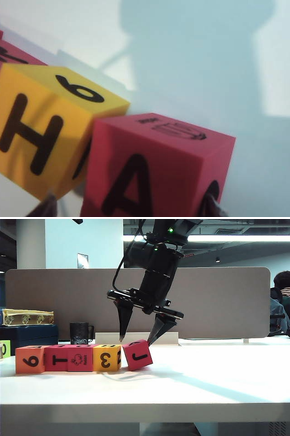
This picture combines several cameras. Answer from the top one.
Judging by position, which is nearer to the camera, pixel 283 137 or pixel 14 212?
pixel 283 137

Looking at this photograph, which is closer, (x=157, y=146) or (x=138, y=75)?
(x=157, y=146)

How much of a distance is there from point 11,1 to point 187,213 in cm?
17.0

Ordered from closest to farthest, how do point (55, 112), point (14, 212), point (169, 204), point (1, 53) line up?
1. point (169, 204)
2. point (55, 112)
3. point (1, 53)
4. point (14, 212)

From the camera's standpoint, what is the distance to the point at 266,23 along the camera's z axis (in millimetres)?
127

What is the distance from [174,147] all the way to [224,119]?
2.37 inches

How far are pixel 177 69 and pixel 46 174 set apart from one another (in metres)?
0.087

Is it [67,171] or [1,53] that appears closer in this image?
[67,171]

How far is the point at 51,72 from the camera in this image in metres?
0.138

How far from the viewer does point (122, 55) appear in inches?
5.95

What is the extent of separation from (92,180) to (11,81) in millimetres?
59

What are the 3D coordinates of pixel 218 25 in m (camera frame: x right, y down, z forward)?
(0.040, -0.045, 0.134)

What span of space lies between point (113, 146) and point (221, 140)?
2.12 inches

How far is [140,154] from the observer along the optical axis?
96 mm

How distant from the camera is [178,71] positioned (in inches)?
5.62

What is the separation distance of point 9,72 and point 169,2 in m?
0.090

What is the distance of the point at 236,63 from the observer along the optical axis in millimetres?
133

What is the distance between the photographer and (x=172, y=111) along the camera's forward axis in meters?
0.147

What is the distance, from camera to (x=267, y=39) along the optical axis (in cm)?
12.8

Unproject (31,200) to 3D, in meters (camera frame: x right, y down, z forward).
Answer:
(-0.082, 0.066, 0.185)

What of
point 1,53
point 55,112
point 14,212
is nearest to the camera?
point 55,112

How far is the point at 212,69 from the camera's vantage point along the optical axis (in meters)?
0.137

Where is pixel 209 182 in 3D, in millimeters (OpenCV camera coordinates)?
(26, 30, 100)
